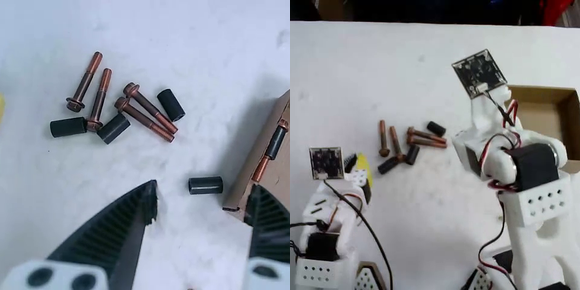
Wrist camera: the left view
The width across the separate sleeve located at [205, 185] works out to 17 mm.
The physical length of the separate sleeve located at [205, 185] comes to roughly 35 mm.
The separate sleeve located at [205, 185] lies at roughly 281 mm from the camera.
